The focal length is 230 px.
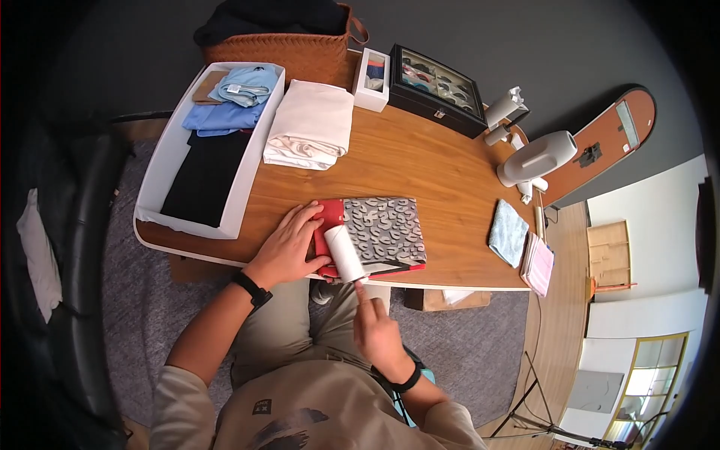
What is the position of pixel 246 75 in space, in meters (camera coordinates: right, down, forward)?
(-0.245, -0.338, 0.351)

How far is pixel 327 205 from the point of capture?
1.533 ft

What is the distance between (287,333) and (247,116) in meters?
0.494

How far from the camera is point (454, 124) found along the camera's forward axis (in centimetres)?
63.0

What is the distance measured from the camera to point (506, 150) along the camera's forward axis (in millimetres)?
746

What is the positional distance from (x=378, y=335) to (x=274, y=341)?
288 millimetres

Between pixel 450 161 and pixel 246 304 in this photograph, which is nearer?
pixel 246 304

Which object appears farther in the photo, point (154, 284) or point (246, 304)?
point (154, 284)

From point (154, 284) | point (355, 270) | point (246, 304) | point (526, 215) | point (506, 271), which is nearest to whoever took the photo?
point (246, 304)

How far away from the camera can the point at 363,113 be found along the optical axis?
0.551 meters

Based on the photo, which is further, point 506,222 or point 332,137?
point 506,222

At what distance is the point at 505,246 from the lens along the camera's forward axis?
60.8 centimetres

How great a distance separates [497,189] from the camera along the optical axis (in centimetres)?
67.2

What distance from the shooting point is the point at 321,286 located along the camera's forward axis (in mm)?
1046

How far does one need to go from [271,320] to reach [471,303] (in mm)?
1113

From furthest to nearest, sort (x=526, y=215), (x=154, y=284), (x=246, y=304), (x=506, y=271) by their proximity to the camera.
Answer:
(x=154, y=284), (x=526, y=215), (x=506, y=271), (x=246, y=304)

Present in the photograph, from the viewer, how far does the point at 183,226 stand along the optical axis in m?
0.339

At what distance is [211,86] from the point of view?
1.164 ft

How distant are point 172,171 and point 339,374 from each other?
56.7 centimetres

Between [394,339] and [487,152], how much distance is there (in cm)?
70.5

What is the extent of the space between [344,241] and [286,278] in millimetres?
126

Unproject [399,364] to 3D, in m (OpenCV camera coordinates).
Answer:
(0.066, 0.232, 0.367)

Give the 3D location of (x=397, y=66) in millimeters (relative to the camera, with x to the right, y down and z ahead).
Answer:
(103, -498, 539)
